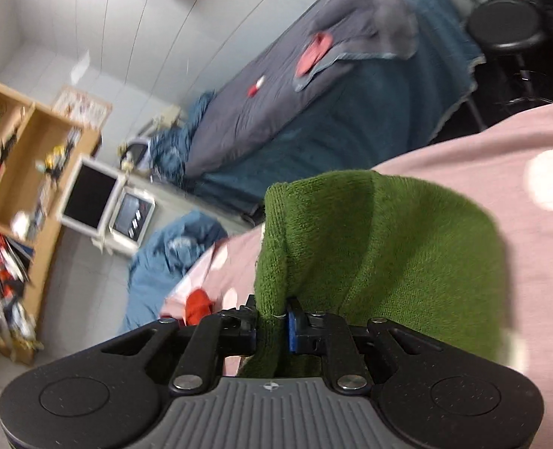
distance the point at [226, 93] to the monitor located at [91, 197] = 974 millimetres
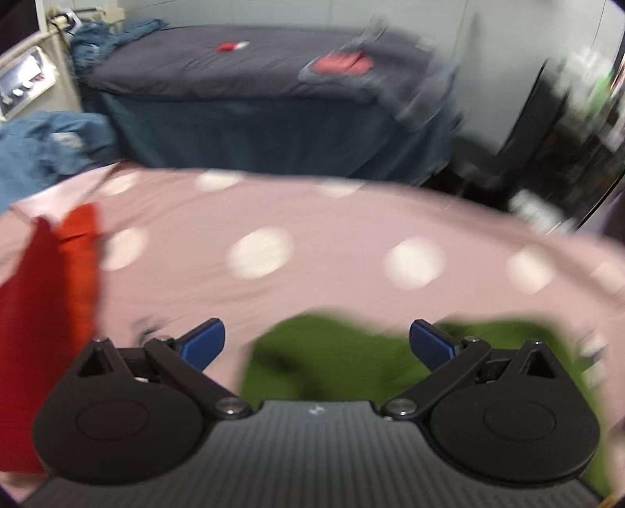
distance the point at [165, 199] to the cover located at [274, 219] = 171 millimetres
